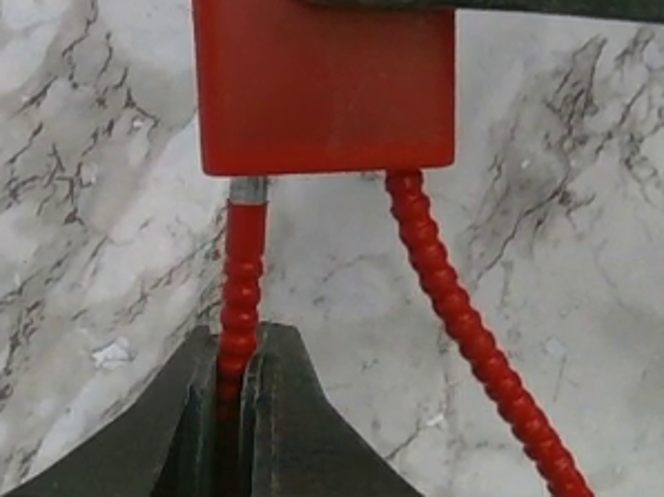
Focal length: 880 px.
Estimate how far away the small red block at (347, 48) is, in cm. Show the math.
Actual size ≈ 3.2 cm
Edges: (196, 54), (452, 44)
Size in pixels = √((452 − 196)² + (54 − 44)²) = 256 px
Depth = focal length × actual size ÷ size in pixels = 880 × 3.2 ÷ 256 = 11.0 cm
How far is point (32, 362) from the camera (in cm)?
24.9
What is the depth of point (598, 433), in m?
0.28
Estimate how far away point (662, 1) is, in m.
0.10
